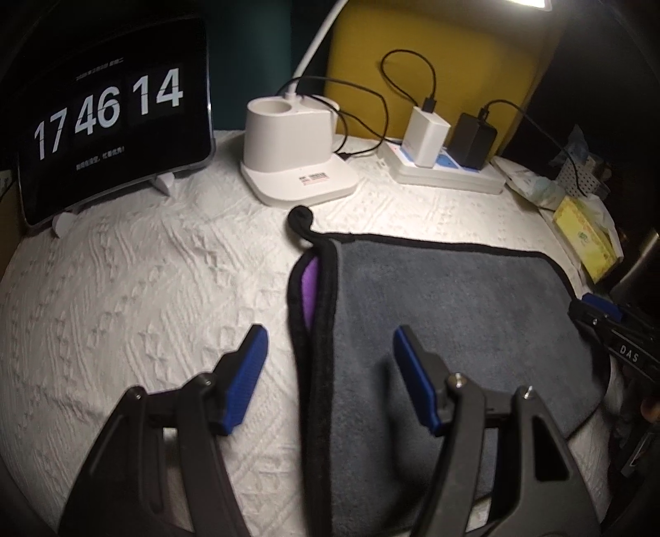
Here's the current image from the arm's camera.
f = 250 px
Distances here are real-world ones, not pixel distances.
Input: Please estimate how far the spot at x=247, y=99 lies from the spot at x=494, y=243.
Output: 328 mm
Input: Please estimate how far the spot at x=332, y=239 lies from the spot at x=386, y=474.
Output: 153 mm
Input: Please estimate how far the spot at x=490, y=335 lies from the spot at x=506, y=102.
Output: 273 mm
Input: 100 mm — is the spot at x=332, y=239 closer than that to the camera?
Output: nope
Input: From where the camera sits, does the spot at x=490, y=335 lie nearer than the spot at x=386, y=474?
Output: nope
